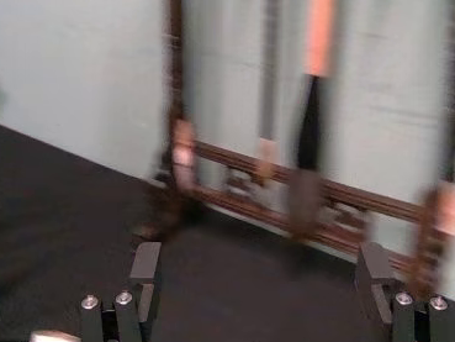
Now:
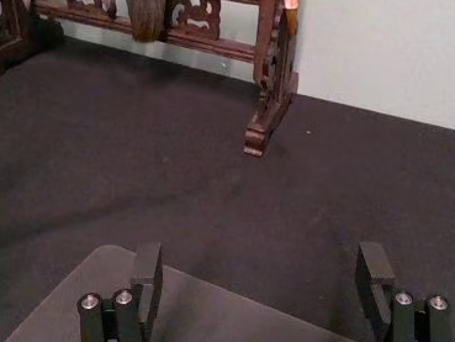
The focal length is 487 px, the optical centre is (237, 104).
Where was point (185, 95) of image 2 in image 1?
[329, 291]
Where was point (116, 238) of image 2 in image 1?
out of view
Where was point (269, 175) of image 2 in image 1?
out of view
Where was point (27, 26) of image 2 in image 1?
[181, 205]
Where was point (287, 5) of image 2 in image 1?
[447, 230]
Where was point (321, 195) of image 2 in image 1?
out of view
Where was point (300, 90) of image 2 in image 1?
[447, 295]
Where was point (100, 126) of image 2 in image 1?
[250, 323]
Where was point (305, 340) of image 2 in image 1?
out of view
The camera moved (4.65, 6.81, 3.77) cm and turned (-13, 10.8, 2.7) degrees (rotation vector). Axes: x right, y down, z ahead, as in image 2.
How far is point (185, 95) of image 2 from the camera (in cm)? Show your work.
Same point in image 1: (329, 291)
Lens distortion: small
Corrected for the turn = (329, 291) rotated by (13, -10.8, -2.7) degrees = (239, 168)
Shift in y = 168 - 95 = 73 px
Pixels from centre = 168 - 104 = 64 px
Depth = (focal length * move down - pixels from centre * move ahead) / shift = (487 * 6.81 - 64 * 3.77) / 73 = (3316.47 - 241.28) / 73 = 3075.19 / 73 = 42.1 cm
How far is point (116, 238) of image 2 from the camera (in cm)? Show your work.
Same point in image 1: out of view, so can't triangulate
Depth: about 28.0 cm
